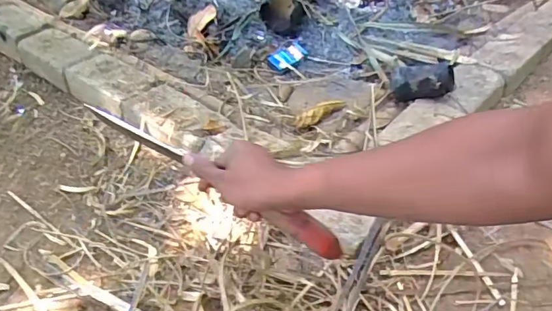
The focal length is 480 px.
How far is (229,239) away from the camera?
2.321ft

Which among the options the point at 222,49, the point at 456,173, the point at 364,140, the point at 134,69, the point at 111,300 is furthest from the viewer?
the point at 222,49

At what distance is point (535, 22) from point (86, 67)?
3.753 feet

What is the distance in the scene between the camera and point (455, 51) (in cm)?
116.6

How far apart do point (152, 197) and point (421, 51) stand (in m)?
0.76

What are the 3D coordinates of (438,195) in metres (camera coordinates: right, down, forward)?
(0.133, 0.033, 0.401)

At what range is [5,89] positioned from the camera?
1.15 metres

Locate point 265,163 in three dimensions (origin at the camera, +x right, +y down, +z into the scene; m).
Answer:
(-0.011, 0.008, 0.505)

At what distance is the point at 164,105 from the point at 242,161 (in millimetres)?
475

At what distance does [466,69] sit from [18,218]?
93.3cm

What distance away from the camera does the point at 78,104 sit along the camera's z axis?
1.07m

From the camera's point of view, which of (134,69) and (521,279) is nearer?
(521,279)

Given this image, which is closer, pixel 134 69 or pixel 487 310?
pixel 487 310

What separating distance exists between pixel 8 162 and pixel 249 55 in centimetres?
62.7

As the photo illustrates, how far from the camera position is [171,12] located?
150.3 cm

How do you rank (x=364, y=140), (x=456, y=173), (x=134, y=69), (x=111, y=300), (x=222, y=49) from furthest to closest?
(x=222, y=49) > (x=134, y=69) > (x=364, y=140) > (x=111, y=300) > (x=456, y=173)

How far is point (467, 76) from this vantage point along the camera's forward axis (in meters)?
1.03

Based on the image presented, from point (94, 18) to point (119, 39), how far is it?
225 millimetres

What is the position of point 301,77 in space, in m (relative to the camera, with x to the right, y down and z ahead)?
(0.065, -0.203, 1.263)

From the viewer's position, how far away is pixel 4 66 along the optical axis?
1.27 meters

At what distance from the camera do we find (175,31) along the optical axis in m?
1.46

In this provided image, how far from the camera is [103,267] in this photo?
28.04 inches

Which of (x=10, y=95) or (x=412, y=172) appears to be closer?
(x=412, y=172)
